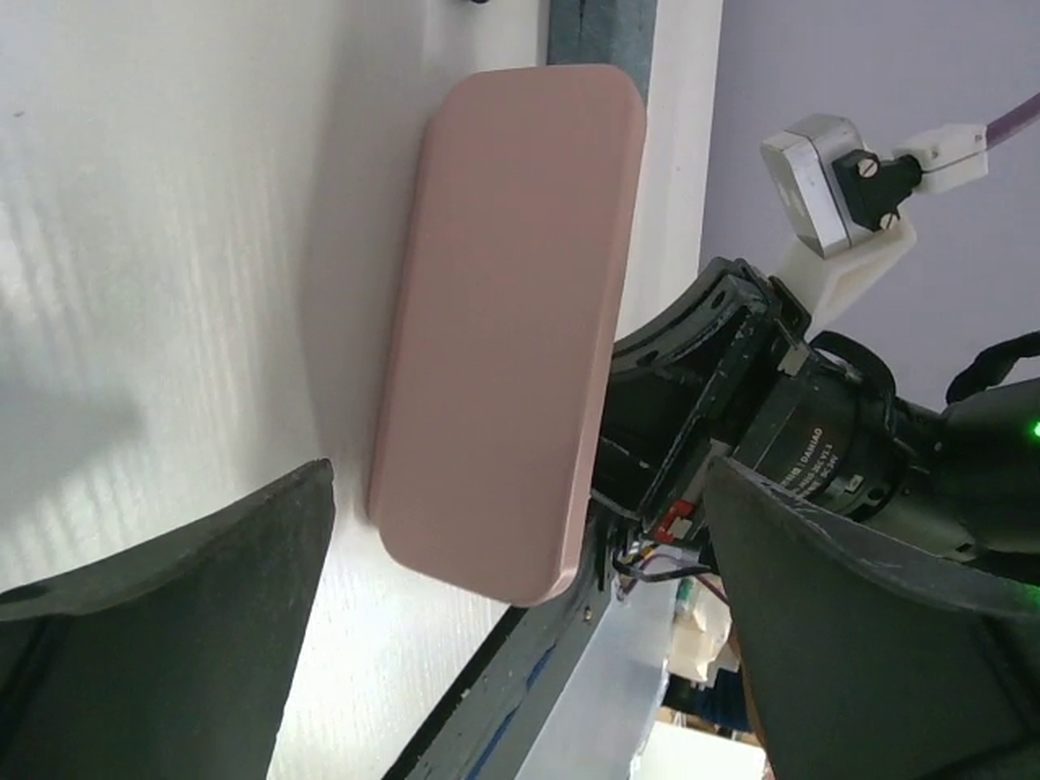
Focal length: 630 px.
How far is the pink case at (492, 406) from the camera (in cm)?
19.9
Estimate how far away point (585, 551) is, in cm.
47.7
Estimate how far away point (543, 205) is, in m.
0.194
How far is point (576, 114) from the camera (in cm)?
18.9
